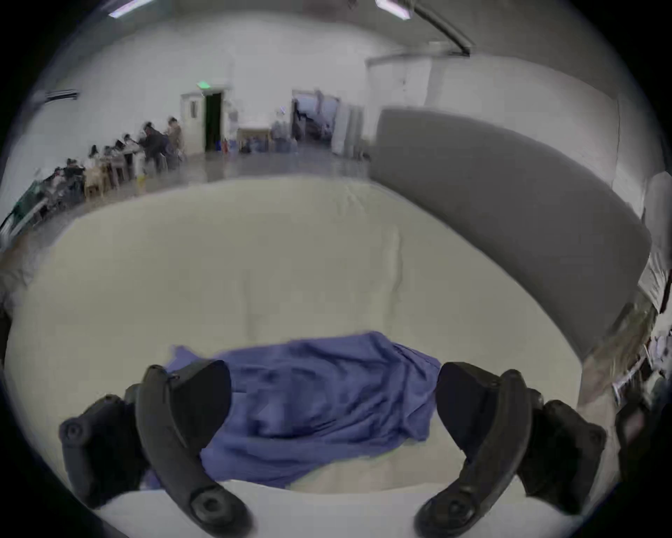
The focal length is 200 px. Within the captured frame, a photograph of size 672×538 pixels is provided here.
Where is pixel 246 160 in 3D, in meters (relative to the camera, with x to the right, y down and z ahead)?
(-2.244, -2.742, 4.170)

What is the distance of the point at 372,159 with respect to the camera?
1.123m

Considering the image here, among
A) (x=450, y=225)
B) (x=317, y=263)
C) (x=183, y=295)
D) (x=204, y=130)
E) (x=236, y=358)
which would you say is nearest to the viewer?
(x=236, y=358)

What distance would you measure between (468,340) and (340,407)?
0.971ft

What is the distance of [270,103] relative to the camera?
4.607 metres

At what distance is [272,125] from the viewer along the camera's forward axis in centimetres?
491.6

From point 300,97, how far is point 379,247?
755.7 cm

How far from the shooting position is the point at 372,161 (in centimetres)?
112.7

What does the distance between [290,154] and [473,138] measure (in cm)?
586.4

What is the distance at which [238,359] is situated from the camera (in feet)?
0.727

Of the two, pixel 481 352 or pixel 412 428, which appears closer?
pixel 412 428

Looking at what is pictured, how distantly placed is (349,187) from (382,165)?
30.4cm

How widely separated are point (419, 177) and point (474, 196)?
12.20 inches

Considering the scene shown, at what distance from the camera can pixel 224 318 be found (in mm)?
287

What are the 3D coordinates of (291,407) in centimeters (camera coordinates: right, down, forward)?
(-4.5, 13.9, 16.9)

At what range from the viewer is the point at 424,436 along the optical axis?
16.8cm

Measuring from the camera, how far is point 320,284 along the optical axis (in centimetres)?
38.6

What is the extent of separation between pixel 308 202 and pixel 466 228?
64.3 cm

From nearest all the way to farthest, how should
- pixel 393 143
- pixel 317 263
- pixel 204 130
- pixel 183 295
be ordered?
pixel 183 295 → pixel 317 263 → pixel 393 143 → pixel 204 130

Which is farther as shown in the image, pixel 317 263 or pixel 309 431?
pixel 317 263

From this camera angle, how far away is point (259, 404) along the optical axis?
0.163 meters

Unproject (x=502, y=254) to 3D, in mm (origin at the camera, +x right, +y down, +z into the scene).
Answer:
(615, -58, 569)
